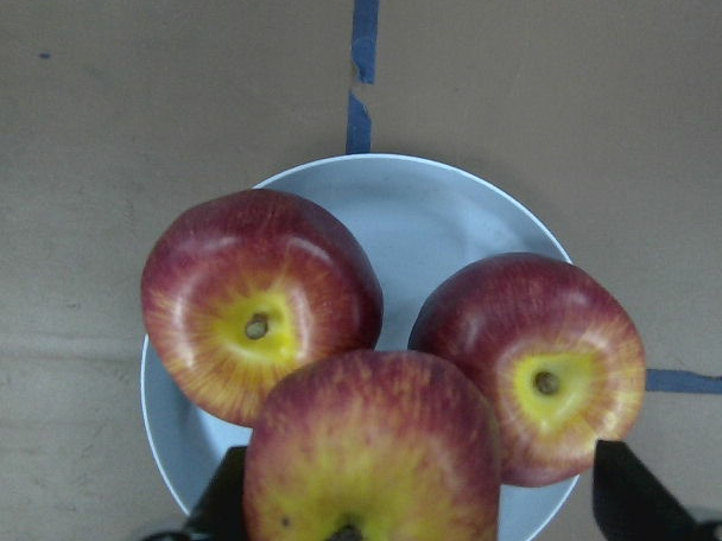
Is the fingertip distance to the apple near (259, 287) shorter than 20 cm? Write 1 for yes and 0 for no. 1
